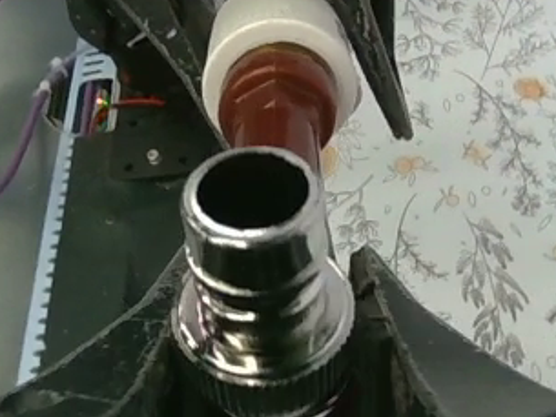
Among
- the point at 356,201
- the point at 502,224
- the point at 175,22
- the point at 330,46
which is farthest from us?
the point at 356,201

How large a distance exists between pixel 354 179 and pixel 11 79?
1.022 ft

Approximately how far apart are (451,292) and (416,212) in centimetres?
6.0

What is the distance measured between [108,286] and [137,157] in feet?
0.322

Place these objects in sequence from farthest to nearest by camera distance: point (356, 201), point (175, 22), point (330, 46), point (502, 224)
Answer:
point (356, 201)
point (502, 224)
point (175, 22)
point (330, 46)

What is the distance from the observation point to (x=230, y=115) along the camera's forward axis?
16.2 centimetres

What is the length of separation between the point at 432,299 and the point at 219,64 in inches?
11.47

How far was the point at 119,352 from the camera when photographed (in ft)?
0.304

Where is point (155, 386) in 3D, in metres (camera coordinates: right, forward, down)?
(-0.014, 0.084, 0.021)

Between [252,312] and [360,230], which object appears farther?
[360,230]

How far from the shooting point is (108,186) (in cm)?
51.1

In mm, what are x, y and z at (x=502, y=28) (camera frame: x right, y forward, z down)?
(168, 524, -135)

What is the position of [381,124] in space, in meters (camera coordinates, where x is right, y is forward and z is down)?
(0.073, 0.499, -0.059)

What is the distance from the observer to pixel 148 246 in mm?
478

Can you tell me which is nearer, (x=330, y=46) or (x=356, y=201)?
(x=330, y=46)

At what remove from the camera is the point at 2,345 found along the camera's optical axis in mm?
464

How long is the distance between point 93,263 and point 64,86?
0.583 ft

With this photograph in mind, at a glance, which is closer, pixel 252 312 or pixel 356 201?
pixel 252 312

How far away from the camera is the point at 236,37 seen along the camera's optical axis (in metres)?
0.165

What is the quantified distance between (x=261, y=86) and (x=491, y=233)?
1.040 ft

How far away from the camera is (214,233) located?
89 millimetres

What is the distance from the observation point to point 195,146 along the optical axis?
1.659ft

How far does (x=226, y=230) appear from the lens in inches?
3.49
